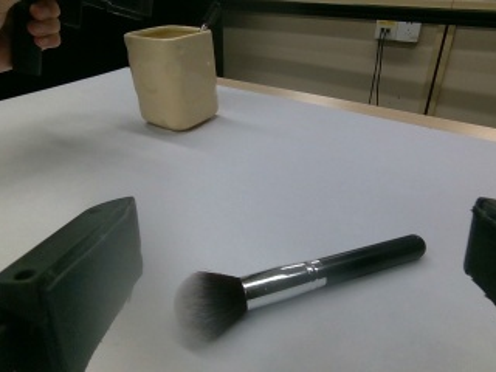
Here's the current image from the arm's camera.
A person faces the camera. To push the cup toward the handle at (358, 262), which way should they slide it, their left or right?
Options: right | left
left

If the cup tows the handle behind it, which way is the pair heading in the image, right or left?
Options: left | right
left

